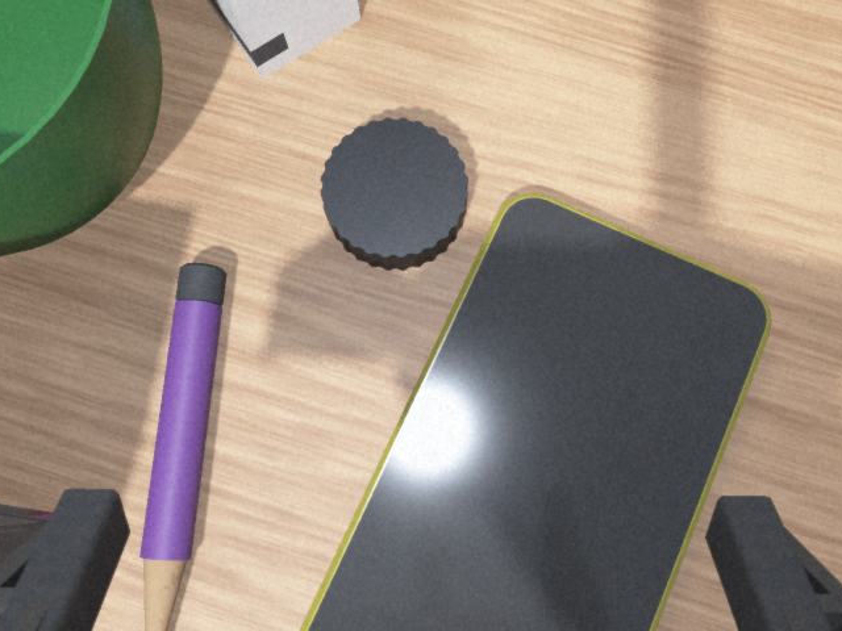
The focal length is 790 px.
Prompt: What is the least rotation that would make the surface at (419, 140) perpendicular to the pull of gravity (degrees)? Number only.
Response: 0

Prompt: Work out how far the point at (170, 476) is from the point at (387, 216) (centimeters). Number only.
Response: 8.3

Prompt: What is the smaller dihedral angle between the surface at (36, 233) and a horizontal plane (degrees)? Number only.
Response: 78

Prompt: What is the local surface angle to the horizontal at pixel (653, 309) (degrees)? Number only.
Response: 0

